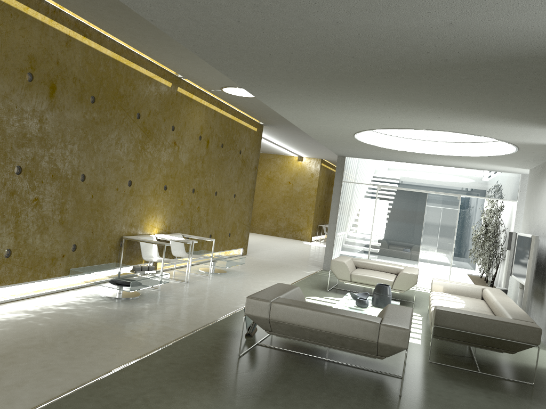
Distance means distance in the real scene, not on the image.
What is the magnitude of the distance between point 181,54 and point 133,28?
36.3 inches

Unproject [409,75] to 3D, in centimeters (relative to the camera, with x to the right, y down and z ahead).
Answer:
(117, -110, 404)

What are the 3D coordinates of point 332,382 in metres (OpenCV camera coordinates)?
(0.52, 1.53, 4.08)

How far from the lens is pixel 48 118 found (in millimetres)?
5353

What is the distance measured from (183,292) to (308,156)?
12185mm

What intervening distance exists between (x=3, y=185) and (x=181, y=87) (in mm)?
3743

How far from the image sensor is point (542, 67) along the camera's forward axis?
3422 mm

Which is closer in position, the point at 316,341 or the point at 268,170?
the point at 316,341

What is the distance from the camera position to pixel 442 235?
1028 cm

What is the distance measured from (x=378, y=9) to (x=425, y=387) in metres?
3.23

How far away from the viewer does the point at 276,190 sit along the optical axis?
19039 millimetres

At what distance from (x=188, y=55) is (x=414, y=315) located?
510cm

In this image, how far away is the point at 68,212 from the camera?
584cm

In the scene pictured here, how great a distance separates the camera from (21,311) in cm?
490

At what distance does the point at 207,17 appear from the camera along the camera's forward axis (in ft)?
10.8

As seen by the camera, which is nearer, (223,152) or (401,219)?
(223,152)

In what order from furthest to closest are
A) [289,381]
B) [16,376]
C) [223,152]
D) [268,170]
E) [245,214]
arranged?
[268,170]
[245,214]
[223,152]
[289,381]
[16,376]

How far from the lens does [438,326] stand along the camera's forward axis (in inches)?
196

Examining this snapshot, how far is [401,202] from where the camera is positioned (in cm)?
1057

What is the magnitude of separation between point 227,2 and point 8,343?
3286 mm

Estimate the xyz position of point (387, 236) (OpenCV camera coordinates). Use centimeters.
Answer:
(258, 71, 1065)

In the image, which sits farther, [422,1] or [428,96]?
[428,96]

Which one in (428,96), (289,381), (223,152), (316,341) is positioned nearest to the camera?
(289,381)
